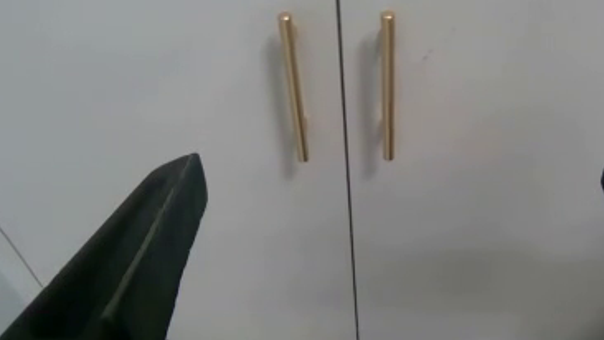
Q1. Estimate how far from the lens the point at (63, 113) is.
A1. 52.9cm

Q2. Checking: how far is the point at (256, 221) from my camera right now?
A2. 62.5cm

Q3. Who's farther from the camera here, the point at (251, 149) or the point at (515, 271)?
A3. the point at (515, 271)

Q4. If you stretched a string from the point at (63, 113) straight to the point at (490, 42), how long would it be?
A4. 39.6cm

